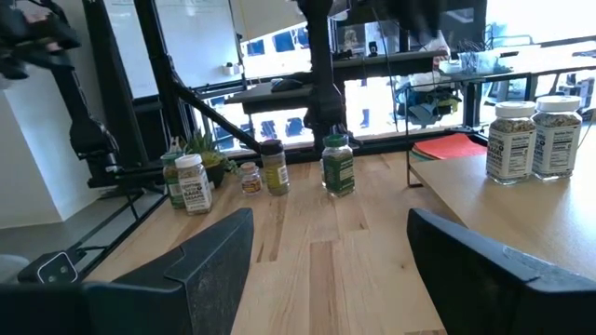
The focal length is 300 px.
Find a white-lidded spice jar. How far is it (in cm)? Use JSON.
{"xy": [193, 180], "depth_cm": 54.8}
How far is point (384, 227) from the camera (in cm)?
44.1
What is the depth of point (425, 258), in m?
0.09
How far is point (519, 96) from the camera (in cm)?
299.7
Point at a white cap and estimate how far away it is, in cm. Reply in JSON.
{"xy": [553, 102], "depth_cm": 38.4}
